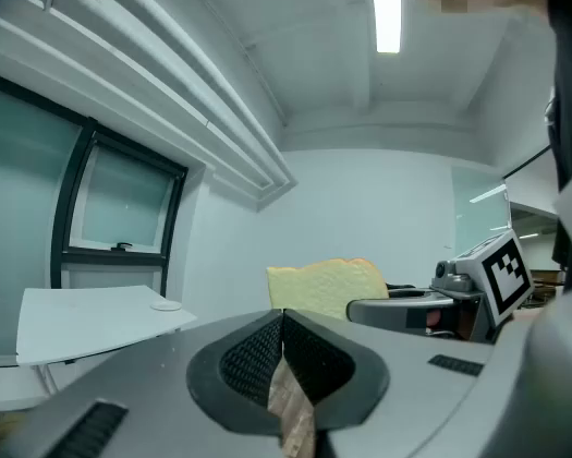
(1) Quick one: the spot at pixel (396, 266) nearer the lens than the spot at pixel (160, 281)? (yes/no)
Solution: No
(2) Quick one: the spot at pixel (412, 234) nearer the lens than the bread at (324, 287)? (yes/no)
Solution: No
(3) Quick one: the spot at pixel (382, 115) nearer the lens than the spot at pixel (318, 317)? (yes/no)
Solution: No
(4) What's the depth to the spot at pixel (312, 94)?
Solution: About 6.3 feet
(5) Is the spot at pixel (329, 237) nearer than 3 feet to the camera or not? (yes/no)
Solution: No
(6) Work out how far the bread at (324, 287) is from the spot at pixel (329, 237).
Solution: About 5.4 feet
